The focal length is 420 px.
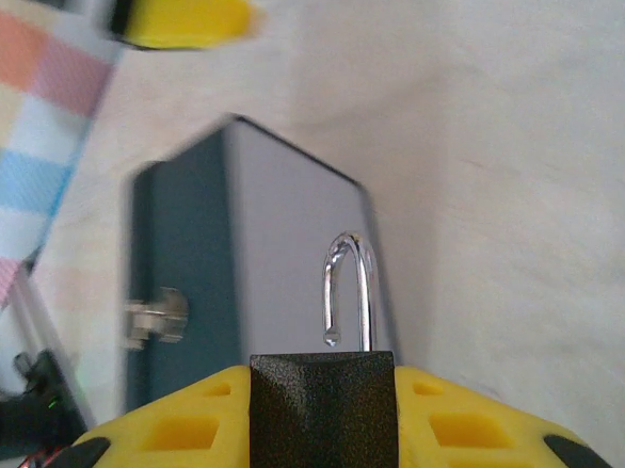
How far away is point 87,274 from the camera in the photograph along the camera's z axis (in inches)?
20.49

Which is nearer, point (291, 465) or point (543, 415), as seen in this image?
point (291, 465)

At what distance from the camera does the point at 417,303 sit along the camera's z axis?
0.794ft

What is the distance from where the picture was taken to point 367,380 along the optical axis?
81mm

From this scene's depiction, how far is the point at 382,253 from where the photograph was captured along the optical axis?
0.263 metres

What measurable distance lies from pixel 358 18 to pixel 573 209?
210 mm

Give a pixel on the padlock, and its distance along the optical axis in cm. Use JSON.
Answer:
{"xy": [322, 401], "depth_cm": 7.8}

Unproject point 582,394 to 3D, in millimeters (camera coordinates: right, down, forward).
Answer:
(121, 72, 184)

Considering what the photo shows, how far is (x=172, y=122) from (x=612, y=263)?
0.423 m

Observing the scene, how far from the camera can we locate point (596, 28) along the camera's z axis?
20.9 centimetres

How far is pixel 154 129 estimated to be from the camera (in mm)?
486

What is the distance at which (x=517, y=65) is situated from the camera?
23.1cm

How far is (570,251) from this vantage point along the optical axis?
7.79 inches

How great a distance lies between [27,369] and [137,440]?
0.628 meters

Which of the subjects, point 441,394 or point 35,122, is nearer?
point 441,394

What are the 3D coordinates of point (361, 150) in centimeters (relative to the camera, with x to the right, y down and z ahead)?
(3.3, -5.7, 28.9)

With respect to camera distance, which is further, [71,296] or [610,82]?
[71,296]

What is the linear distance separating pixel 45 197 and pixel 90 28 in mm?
270
